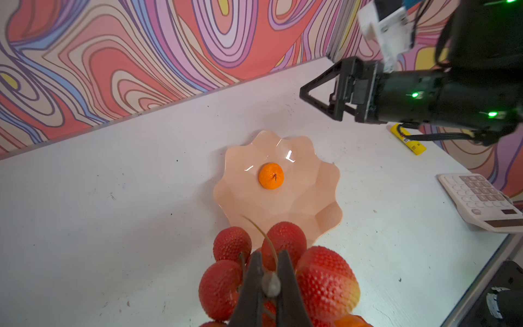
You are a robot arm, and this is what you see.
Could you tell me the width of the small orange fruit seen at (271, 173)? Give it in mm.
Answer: It's about 54 millimetres across.
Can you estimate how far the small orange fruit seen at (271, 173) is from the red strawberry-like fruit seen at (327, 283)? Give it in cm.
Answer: ~30.7 centimetres
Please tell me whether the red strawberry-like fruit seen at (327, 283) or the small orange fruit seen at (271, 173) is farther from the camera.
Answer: Probably the small orange fruit.
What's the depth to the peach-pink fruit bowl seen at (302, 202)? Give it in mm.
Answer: Its depth is about 398 millimetres.
